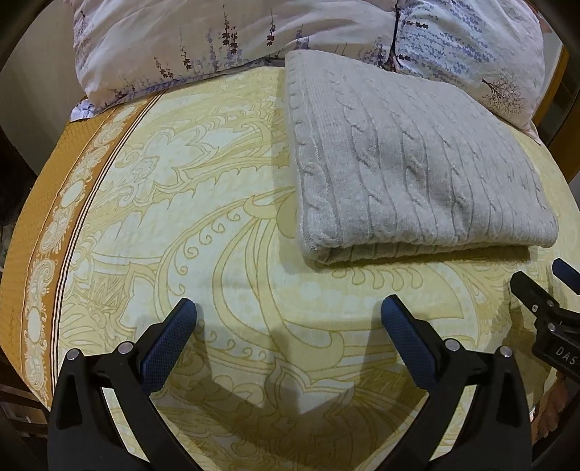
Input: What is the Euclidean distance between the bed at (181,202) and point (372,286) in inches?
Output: 5.2 inches
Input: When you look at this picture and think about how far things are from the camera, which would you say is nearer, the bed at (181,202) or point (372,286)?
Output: point (372,286)
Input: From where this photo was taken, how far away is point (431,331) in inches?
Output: 2.8 inches
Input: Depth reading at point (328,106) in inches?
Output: 4.6 inches
